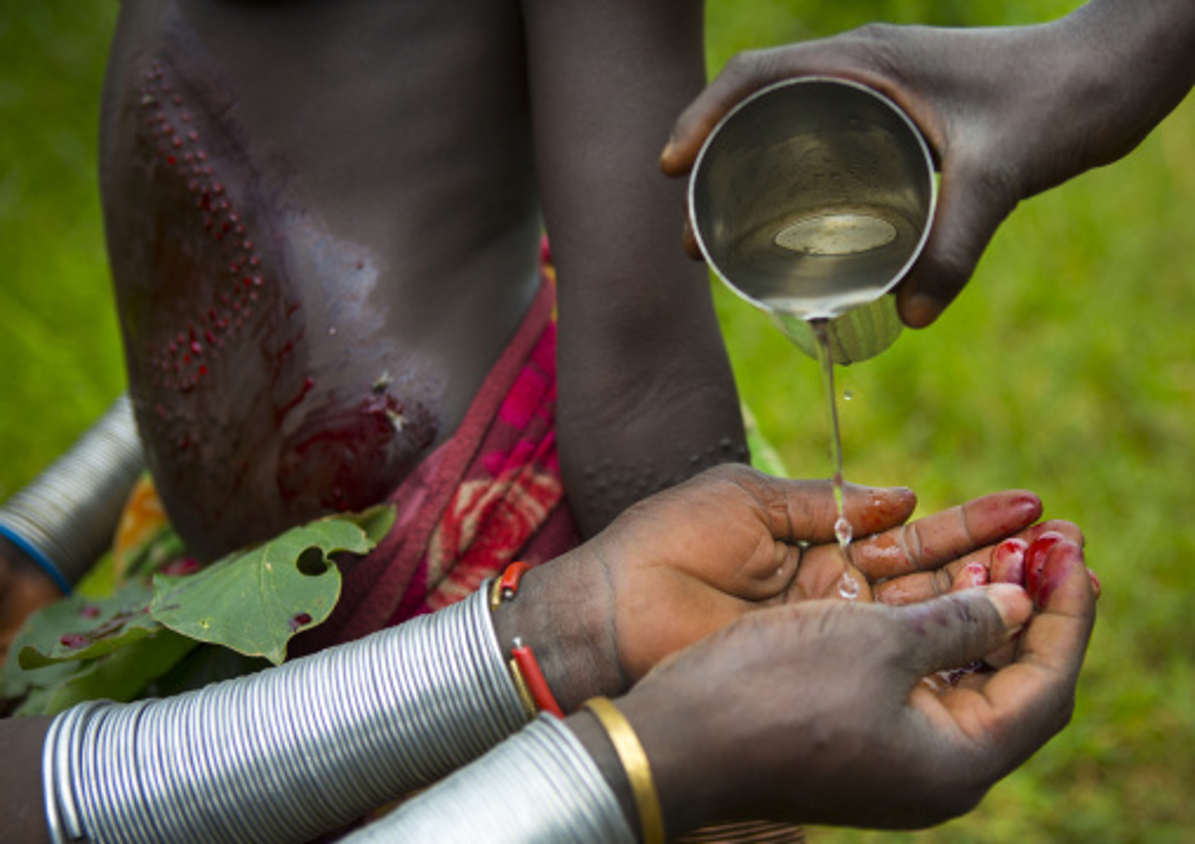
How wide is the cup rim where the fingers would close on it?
roughly 82 millimeters

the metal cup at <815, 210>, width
roughly 86 millimeters

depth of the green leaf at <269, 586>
roughly 767 millimeters

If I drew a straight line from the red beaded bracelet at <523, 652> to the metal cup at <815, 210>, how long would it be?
roughly 190 millimeters

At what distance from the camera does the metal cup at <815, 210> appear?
roughly 729 millimeters

